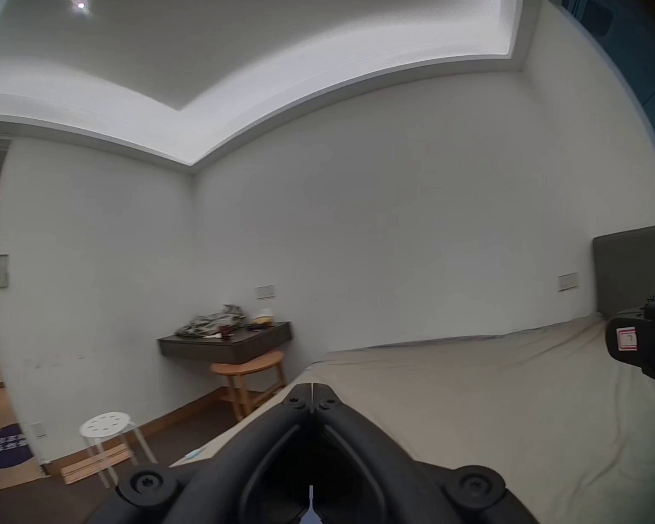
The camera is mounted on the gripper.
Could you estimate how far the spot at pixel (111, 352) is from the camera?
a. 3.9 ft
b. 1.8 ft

a

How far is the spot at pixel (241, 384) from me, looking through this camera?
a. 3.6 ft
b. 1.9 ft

a

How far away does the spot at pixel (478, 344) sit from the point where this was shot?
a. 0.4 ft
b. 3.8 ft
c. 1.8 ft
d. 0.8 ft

b

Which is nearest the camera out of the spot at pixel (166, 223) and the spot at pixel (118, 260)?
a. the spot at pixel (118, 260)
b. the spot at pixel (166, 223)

a

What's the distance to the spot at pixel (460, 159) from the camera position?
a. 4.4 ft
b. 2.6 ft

a

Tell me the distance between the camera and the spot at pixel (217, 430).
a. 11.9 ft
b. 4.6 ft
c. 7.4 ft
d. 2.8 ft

b

